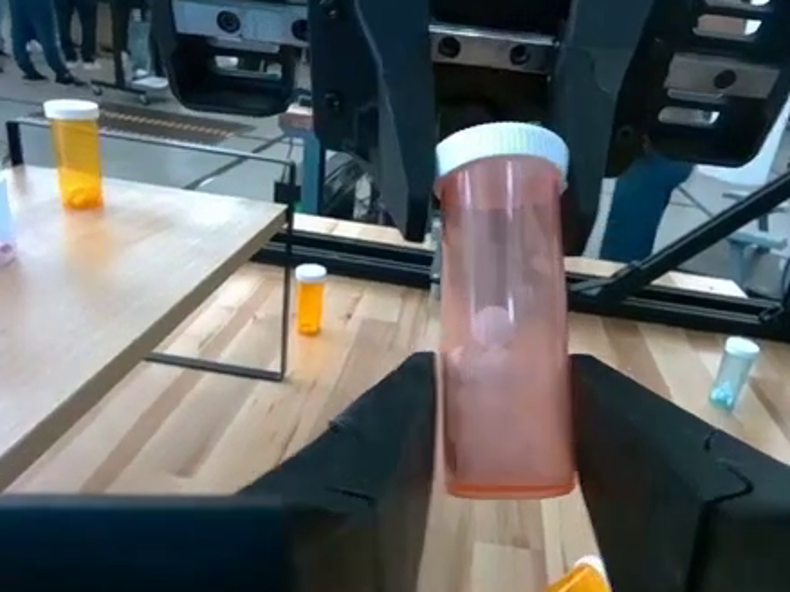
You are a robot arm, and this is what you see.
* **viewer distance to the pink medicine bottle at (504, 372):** 10.1 centimetres.
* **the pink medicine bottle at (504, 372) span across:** 2.3 centimetres.
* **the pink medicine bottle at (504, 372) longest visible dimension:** 6.9 centimetres.
